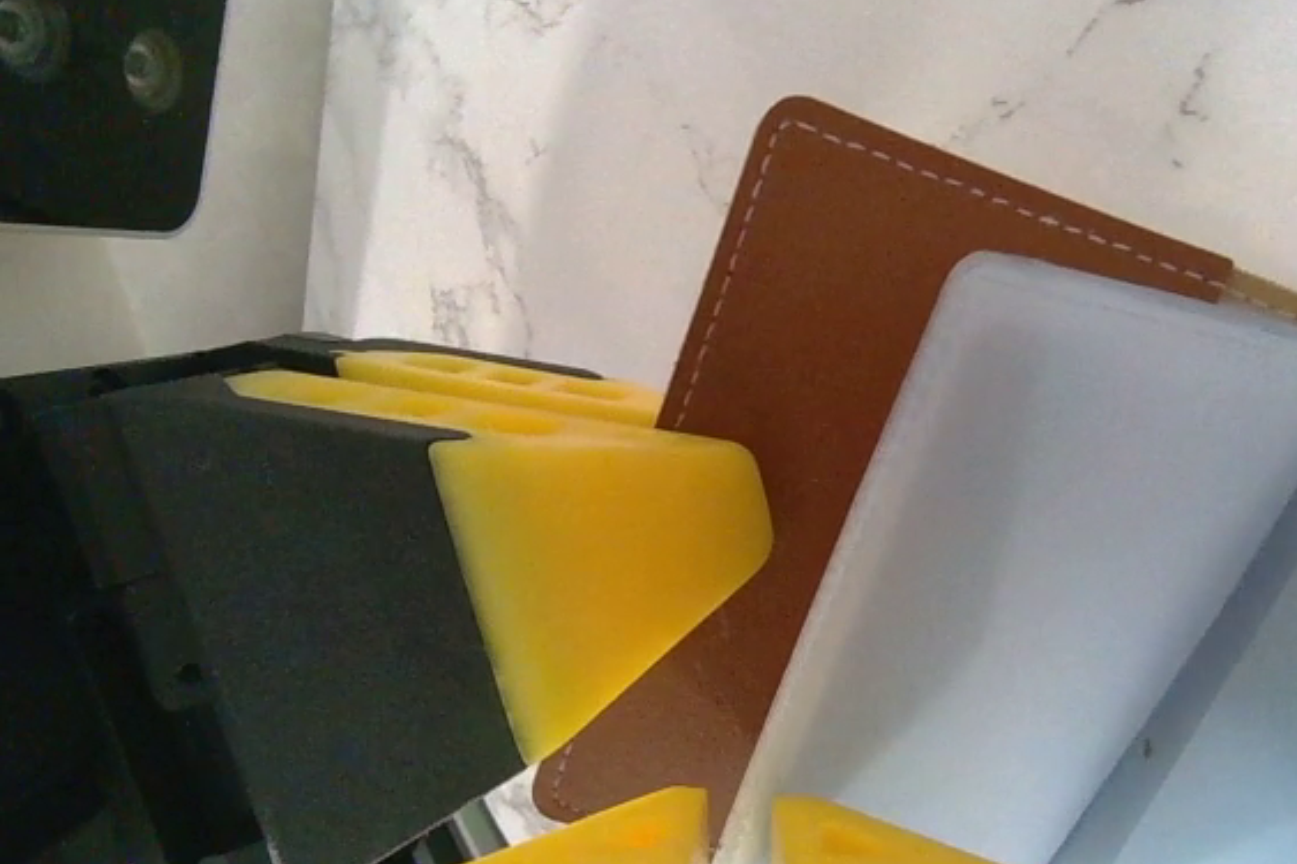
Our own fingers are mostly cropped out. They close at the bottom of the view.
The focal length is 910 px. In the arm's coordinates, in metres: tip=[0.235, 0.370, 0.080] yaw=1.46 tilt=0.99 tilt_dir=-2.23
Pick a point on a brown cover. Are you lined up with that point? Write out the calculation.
Brown cover: pixel (851, 224)
Where the gripper would land if lowered straight down: (752, 833)
Error right in the picture ≈ -0.001 m
Error up in the picture ≈ 0.067 m
Picture right, in the arm's axes = (cos(yaw), sin(yaw)) = (cos(1.46), sin(1.46)) = (0.111, 0.994)
Picture up, in the arm's axes = (-sin(yaw), cos(yaw)) = (-0.994, 0.111)
Move = error right × picture right + error up × picture up = -0.001 × (0.111, 0.994) + 0.067 × (-0.994, 0.111) = (-0.067, 0.006) m
Target = tip + move = (0.235, 0.370) + (-0.067, 0.006) = (0.168, 0.376) m
Distance to move = √((-0.067)² + 0.006²) = 0.067 m
Lined up (within 0.02 m)? 0.067 ≥ 0.02, so no
